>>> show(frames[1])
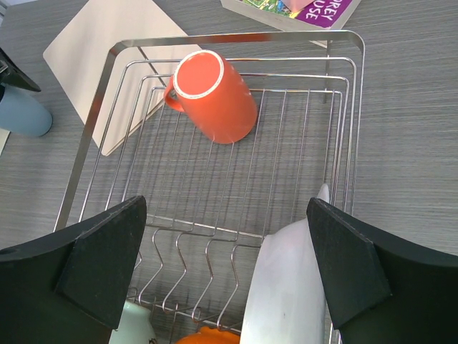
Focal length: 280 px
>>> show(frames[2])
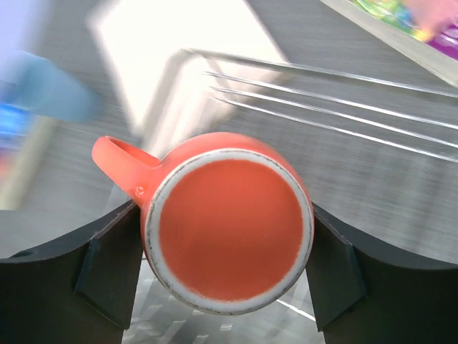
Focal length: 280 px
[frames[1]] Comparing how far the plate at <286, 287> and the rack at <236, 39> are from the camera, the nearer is the plate.
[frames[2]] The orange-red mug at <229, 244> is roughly 6cm across.
